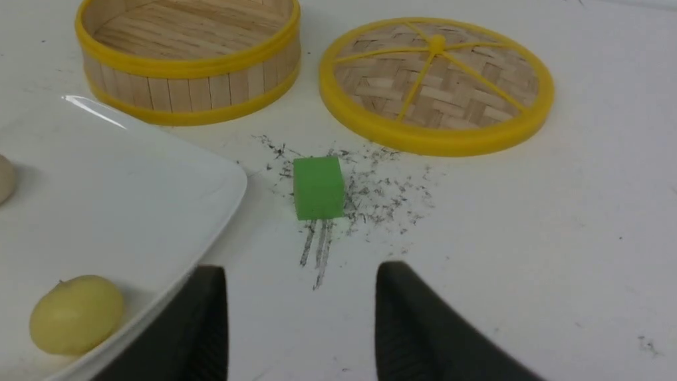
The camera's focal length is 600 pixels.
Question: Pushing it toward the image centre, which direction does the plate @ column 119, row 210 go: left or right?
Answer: right

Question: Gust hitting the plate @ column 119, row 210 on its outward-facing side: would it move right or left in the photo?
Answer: right

